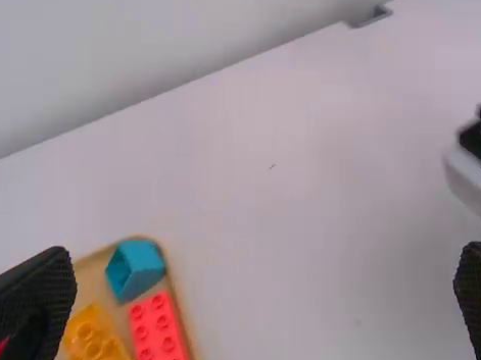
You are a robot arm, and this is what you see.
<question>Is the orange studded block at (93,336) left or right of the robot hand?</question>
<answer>Left</answer>
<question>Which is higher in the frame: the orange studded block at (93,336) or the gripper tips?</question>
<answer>The gripper tips</answer>
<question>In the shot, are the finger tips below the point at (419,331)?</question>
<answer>No</answer>
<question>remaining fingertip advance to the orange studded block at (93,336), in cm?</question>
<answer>11.1 centimetres</answer>
